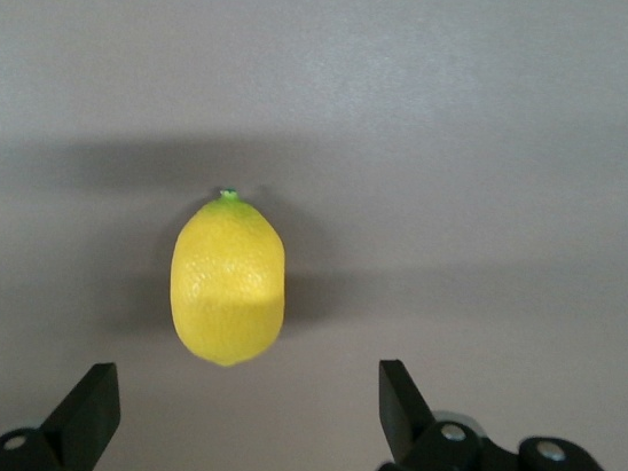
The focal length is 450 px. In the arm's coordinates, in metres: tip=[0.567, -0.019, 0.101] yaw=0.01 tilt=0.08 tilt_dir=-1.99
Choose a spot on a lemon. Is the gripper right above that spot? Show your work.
Lemon: at (226, 296)
Spot straight below the gripper: (259, 308)
Offset right in the picture ≈ -0.015 m
Offset up in the picture ≈ 0.007 m
Picture right, in the arm's axes = (cos(yaw), sin(yaw)) = (cos(0.01), sin(0.01)) = (1.000, 0.010)
Picture up, in the arm's axes = (-sin(yaw), cos(yaw)) = (-0.010, 1.000)
Move = offset right × picture right + offset up × picture up = -0.015 × (1.000, 0.010) + 0.007 × (-0.010, 1.000) = (-0.015, 0.007) m
Goal = tip + move = (0.567, -0.019) + (-0.015, 0.007) = (0.552, -0.012) m
Length of the move = √((-0.015)² + 0.007²) = 0.017 m
Lined up (within 0.02 m)? 0.017 < 0.02, so yes
